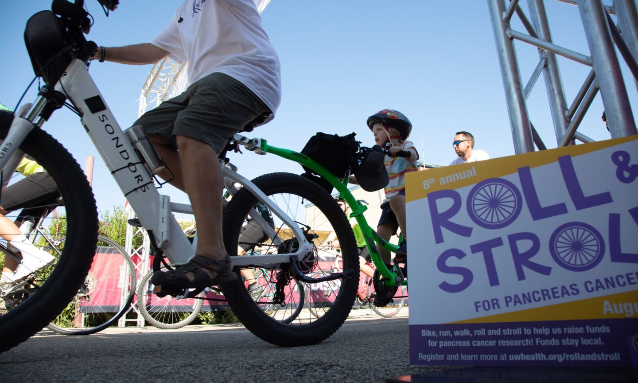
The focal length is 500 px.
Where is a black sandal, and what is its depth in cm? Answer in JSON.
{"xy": [197, 274], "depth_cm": 142.8}
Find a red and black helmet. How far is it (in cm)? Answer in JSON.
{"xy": [391, 121], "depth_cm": 293.2}
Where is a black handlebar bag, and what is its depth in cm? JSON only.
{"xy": [48, 46], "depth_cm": 146.8}
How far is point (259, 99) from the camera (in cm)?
172.5
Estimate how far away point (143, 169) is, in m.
1.590
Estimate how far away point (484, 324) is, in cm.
111.3
